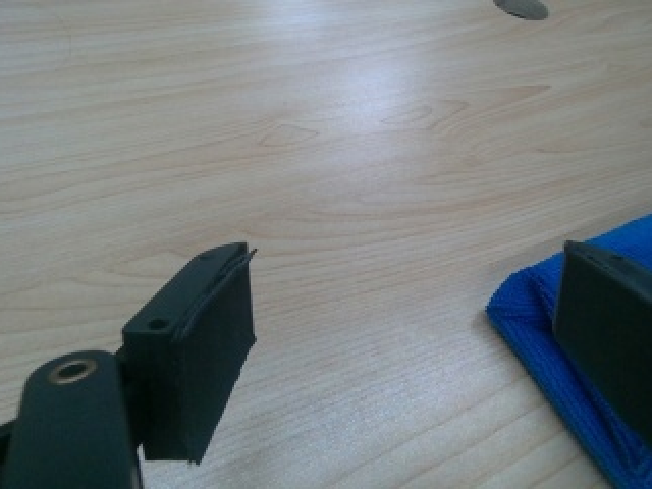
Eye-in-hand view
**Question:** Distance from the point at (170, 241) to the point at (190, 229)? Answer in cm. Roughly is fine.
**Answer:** 1 centimetre

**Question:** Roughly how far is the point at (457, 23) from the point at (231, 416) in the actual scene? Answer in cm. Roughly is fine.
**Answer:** 32 centimetres

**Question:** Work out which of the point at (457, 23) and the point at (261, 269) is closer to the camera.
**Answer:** the point at (261, 269)

